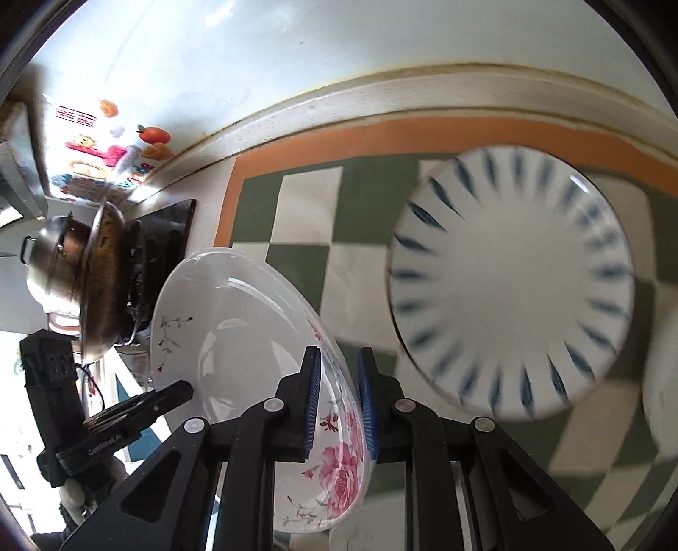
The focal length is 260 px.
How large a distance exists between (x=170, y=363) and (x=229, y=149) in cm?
28.8

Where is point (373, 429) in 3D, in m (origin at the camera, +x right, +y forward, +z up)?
(0.010, 0.071, -0.043)

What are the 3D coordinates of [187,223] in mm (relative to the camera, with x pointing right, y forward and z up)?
(-246, 361, 104)

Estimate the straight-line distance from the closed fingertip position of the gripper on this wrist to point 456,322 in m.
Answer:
0.093

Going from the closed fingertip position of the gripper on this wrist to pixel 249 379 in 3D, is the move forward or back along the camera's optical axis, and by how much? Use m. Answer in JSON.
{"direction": "forward", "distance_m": 0.050}

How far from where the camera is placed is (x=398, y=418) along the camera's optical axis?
0.073 metres

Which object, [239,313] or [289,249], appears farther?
[289,249]

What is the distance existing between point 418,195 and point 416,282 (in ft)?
0.229

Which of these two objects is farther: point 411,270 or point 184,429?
point 411,270

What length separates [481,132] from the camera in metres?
0.169

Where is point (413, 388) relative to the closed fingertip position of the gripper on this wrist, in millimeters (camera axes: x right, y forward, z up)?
(54, 53, -39)

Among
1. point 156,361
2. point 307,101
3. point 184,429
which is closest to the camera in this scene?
point 184,429

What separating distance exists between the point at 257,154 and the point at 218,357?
25.0cm

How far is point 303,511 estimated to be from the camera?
0.389 feet

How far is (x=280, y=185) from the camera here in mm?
267

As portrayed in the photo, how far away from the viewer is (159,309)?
0.619 ft

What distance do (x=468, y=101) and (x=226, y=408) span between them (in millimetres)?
333

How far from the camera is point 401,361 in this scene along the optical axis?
0.618 feet

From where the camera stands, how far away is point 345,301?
0.216 metres

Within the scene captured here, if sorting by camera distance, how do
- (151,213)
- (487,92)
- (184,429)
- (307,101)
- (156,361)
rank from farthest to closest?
(151,213) → (307,101) → (156,361) → (487,92) → (184,429)

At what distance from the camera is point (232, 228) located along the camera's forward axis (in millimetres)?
299

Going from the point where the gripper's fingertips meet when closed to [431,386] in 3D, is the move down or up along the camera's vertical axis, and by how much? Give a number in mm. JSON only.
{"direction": "down", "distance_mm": 37}

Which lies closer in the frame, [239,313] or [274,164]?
[239,313]

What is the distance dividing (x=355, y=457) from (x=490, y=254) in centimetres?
15.7

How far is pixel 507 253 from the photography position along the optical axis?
0.158 m

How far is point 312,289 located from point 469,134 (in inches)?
7.74

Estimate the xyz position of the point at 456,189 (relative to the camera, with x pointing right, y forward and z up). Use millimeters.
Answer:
(90, 179, 76)
